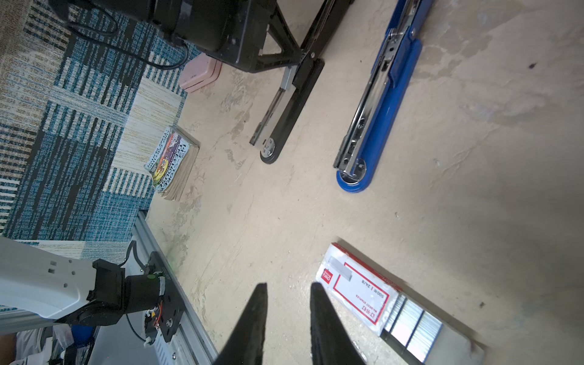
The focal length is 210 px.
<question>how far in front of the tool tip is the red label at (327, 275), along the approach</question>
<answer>approximately 7.8 cm</answer>
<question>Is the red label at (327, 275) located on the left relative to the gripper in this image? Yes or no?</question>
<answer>no</answer>
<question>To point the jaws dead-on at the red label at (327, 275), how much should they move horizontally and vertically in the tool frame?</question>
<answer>right by 4.0 cm and down by 8.1 cm</answer>
